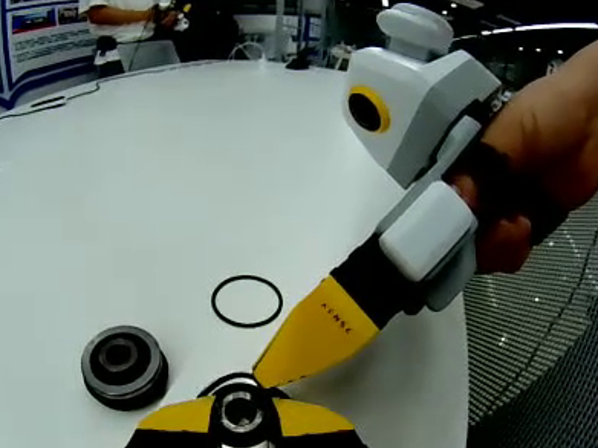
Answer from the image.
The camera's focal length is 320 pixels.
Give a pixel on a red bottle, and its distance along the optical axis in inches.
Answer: I don't see the red bottle anywhere in the frame.
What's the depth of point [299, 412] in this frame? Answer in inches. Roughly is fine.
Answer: 3 inches
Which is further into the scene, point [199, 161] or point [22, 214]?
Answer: point [199, 161]
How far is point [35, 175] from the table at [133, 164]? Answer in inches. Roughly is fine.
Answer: 6 inches
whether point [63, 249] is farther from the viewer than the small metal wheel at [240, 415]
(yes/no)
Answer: yes
